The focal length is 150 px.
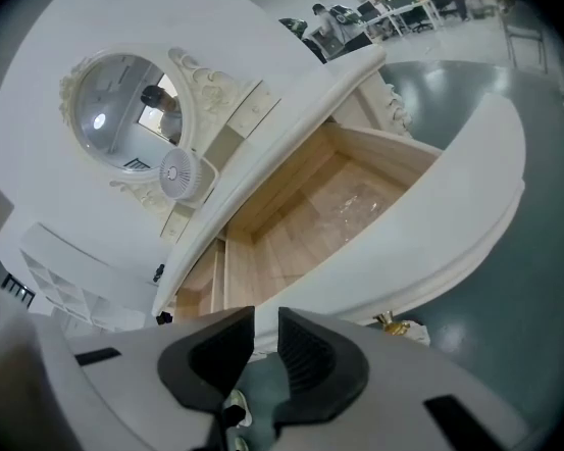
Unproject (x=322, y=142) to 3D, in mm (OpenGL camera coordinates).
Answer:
(85, 171, -296)

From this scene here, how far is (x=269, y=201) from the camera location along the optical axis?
357 millimetres

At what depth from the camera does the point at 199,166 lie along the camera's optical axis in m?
0.377

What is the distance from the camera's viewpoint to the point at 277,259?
0.300 meters

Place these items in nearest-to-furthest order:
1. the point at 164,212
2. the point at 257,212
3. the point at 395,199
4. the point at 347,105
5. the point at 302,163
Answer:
the point at 395,199
the point at 347,105
the point at 302,163
the point at 257,212
the point at 164,212

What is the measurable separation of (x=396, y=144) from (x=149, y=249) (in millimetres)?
1122

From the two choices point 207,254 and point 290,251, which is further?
point 207,254

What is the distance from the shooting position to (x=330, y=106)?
0.189 metres

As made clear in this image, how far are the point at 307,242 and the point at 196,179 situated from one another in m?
0.338

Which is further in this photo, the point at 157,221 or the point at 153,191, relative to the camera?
the point at 157,221

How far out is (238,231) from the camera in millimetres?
373

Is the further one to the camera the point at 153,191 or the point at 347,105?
the point at 153,191

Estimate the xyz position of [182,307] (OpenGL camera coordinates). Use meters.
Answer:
(-0.345, -0.284, -0.429)

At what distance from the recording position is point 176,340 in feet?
0.172

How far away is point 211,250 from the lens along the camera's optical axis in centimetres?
38.7

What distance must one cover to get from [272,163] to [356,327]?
221 millimetres

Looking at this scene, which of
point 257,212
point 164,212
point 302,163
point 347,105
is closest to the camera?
point 347,105

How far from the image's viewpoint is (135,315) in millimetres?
681

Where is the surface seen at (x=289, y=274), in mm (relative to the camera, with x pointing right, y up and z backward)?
(13, -87, -262)

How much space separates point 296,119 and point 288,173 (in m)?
0.136

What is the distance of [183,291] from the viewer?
47.0cm

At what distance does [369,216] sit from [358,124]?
0.180m

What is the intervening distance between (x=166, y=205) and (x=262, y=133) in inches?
22.64
